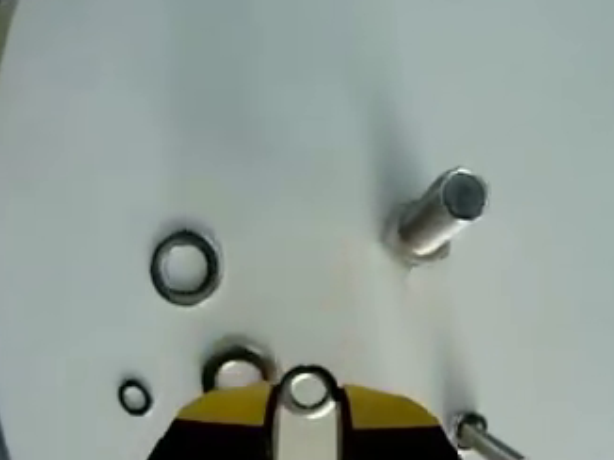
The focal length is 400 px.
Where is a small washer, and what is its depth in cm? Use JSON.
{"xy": [187, 238], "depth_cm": 18.1}
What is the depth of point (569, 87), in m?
0.195
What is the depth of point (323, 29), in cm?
21.0
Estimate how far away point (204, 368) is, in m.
0.167
